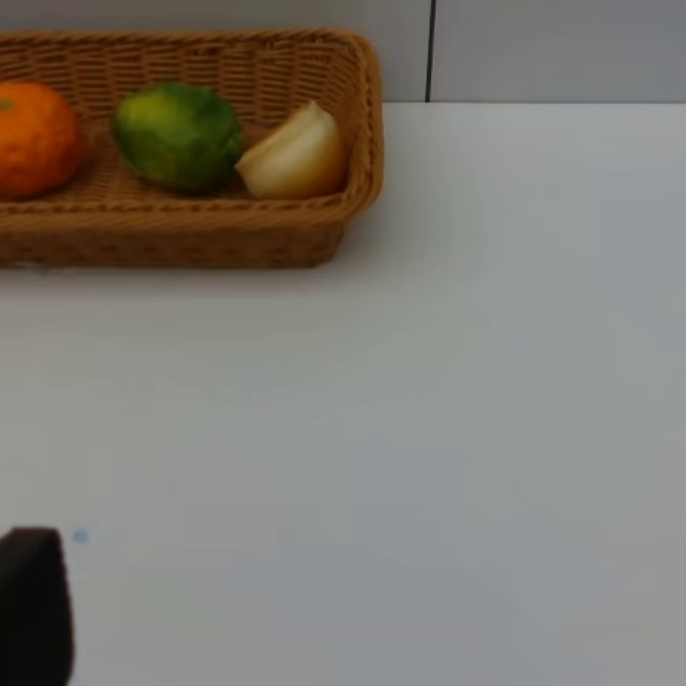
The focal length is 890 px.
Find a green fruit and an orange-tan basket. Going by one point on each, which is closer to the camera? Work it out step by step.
Green fruit: at (178, 134), depth ≈ 53.4 cm
Orange-tan basket: at (108, 220), depth ≈ 48.2 cm
Depths: 48.2 < 53.4
Closer to the camera: orange-tan basket
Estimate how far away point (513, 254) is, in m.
0.561
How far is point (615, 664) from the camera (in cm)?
37.4
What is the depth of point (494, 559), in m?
0.408
